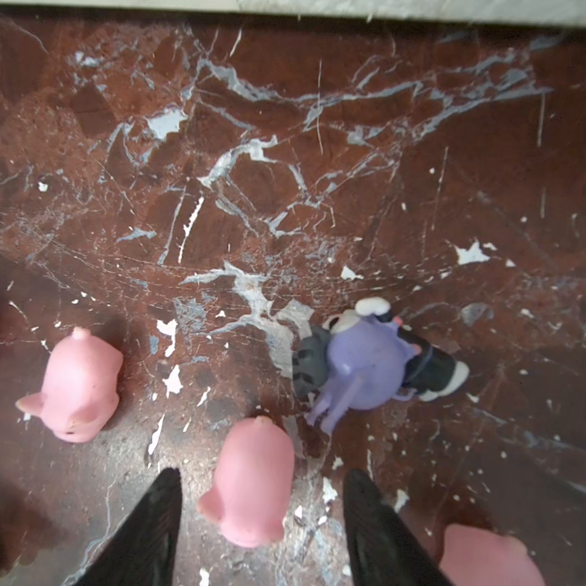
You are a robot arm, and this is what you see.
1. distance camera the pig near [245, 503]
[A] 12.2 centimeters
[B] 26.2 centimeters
A
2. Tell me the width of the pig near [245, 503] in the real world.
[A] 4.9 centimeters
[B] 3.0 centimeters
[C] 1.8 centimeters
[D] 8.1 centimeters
B
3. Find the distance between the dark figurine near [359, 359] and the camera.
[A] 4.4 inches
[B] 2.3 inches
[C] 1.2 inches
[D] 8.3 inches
A
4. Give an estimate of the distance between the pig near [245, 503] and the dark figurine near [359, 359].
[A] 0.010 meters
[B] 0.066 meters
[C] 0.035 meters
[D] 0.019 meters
B
